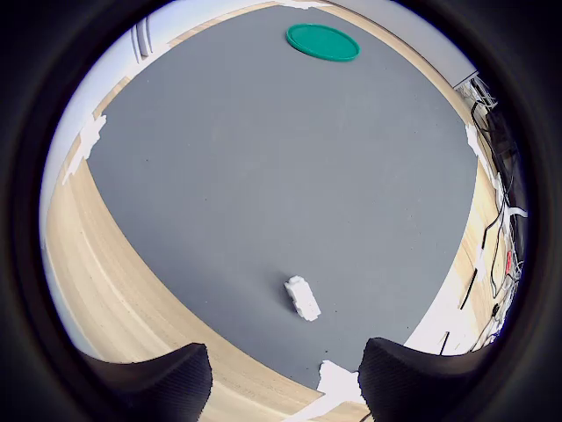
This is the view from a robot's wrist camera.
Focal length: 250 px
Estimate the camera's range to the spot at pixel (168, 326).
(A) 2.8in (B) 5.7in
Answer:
B
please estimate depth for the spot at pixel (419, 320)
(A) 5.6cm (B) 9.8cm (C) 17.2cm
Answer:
C
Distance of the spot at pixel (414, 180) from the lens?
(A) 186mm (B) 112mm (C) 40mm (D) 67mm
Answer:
A
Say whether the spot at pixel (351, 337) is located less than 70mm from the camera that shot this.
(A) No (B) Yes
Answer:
A
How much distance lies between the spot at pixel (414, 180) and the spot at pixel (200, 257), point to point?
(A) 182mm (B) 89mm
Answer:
A
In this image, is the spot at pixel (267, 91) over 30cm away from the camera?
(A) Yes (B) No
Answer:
B
